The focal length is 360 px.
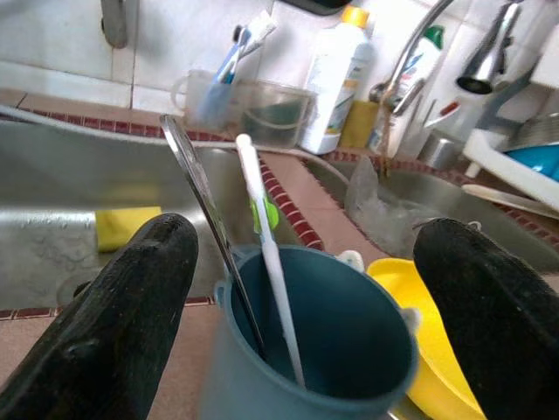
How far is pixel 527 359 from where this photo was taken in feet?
0.20

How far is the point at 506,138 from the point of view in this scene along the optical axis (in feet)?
2.50

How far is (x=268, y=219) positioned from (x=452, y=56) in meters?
0.72

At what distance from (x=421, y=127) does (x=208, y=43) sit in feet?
1.46

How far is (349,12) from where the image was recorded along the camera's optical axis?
529 millimetres

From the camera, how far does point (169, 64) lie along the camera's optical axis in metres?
0.53

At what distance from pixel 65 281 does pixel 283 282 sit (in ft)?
1.24

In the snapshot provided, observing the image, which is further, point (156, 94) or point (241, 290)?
point (156, 94)

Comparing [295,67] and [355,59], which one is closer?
[355,59]

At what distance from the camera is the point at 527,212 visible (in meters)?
0.67

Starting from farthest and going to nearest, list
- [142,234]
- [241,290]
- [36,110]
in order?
[36,110] > [241,290] > [142,234]

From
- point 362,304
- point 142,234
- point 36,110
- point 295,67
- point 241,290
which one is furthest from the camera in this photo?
point 295,67

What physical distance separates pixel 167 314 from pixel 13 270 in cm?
45.7

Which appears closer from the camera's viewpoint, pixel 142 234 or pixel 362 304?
pixel 142 234

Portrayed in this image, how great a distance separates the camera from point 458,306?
0.265 feet

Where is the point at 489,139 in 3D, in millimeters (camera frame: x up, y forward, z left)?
(147, 750, -450)

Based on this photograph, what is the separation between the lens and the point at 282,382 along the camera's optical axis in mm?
113

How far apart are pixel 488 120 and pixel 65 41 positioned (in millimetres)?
809

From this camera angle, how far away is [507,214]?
655 mm

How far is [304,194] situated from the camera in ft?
1.50

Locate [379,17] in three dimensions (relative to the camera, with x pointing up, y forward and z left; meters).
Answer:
(0.335, 0.615, -0.173)

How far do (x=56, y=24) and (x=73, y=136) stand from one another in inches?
5.95

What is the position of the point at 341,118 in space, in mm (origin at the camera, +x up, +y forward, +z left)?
(152, 596, -103)
